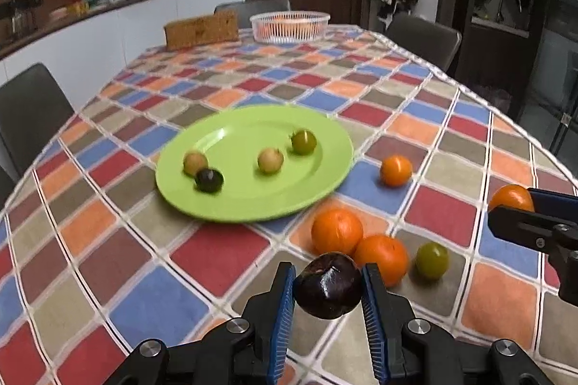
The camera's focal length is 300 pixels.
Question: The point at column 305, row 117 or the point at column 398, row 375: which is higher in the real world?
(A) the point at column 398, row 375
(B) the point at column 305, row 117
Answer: A

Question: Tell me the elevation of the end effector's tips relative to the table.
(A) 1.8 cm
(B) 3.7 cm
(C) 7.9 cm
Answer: C

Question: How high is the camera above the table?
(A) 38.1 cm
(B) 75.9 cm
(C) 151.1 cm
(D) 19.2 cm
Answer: D

